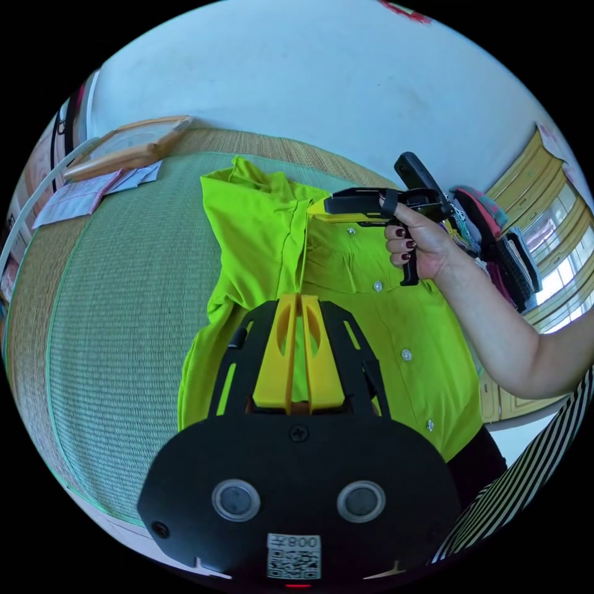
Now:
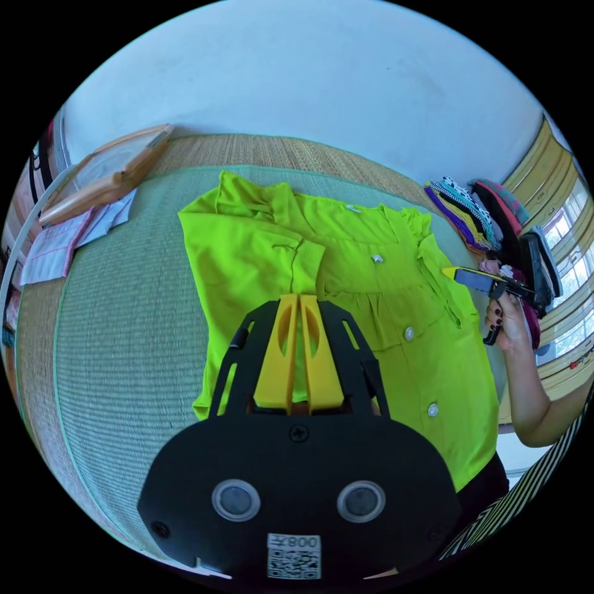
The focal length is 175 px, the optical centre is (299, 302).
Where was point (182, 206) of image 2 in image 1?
[202, 174]
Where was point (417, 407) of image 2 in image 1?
[384, 337]
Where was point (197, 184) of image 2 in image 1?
[213, 164]
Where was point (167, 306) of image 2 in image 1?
[188, 233]
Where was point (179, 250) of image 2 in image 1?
[199, 202]
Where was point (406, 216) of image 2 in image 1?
hidden
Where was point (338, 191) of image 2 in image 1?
[322, 181]
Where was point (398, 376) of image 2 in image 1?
[364, 305]
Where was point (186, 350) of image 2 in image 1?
[198, 260]
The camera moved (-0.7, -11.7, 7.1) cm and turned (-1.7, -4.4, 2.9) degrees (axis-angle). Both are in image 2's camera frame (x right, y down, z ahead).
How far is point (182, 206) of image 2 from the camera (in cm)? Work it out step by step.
Same point in image 1: (202, 174)
Lens distortion: too large to triangulate
Depth ~ 24.6 cm
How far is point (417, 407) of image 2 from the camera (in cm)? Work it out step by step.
Same point in image 1: (384, 337)
Lens distortion: too large to triangulate
Depth ~ 20.4 cm
